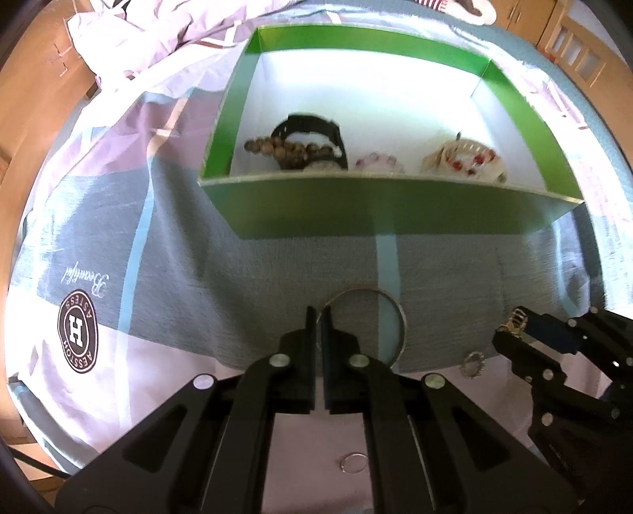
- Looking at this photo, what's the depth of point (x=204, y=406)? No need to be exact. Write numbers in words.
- Fifty-five millimetres.
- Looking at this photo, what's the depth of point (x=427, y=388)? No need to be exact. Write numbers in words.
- Sixty-three millimetres.
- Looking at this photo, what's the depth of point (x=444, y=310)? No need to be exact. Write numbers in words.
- One hundred fifty millimetres.
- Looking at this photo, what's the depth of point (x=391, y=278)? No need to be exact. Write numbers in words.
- One hundred fifty-seven millimetres.
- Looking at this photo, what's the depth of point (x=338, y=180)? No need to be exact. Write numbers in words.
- One hundred one millimetres.
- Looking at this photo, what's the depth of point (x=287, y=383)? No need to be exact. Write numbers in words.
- Seventy-three millimetres.
